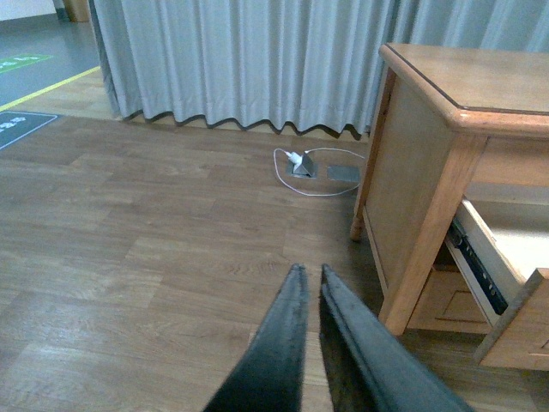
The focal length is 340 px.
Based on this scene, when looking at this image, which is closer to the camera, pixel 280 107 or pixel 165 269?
pixel 165 269

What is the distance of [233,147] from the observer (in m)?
1.474

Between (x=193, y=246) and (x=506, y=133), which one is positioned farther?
(x=193, y=246)

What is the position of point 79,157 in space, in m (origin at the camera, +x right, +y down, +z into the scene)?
(-0.764, -0.209, 1.332)

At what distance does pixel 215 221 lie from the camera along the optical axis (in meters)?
1.047

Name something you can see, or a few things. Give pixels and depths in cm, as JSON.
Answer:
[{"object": "table leg", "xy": [429, 249], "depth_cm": 49.3}]

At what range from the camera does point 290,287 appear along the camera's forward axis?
0.086 meters

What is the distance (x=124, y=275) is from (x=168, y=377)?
31.8 centimetres

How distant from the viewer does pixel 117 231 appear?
3.249 feet

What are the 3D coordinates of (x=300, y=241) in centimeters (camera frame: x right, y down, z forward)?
(7.7, 9.0, 99.2)

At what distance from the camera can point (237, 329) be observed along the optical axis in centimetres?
74.3

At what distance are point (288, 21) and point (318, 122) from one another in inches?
17.66

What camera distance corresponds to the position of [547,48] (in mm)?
1242

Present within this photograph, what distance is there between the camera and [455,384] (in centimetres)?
64.2

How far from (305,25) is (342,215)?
80.5cm

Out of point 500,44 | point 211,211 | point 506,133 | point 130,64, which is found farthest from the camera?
point 130,64

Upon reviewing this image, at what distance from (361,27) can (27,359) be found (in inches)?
58.40

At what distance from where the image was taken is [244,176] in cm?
127.5
